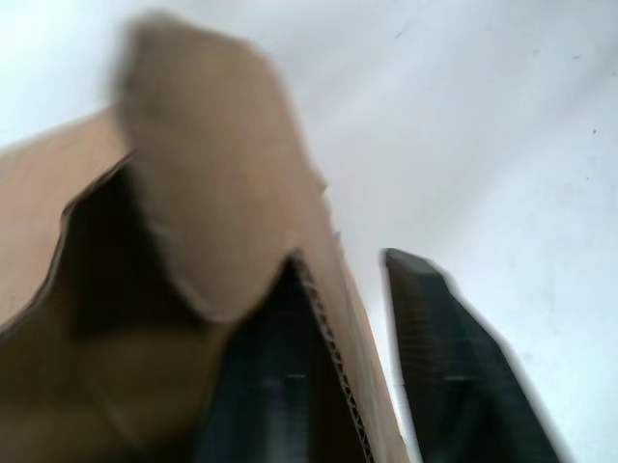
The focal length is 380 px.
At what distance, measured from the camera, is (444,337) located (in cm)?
6.7

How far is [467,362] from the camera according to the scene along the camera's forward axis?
6.4 centimetres

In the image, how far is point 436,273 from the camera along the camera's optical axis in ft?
0.265

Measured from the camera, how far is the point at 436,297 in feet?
0.240

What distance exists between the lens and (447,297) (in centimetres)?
7.3

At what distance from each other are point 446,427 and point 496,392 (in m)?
0.010

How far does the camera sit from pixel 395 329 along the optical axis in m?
0.084

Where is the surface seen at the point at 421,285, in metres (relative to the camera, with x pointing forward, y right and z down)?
(0.076, 0.023, 0.012)

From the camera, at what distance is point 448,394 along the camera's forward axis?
0.062 meters

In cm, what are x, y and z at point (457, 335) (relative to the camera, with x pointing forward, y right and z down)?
(6.7, 2.6, 1.9)

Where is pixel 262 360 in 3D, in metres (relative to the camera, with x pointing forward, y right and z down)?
(0.063, -0.008, 0.022)

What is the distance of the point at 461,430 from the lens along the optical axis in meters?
0.062

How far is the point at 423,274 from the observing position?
7.9 cm
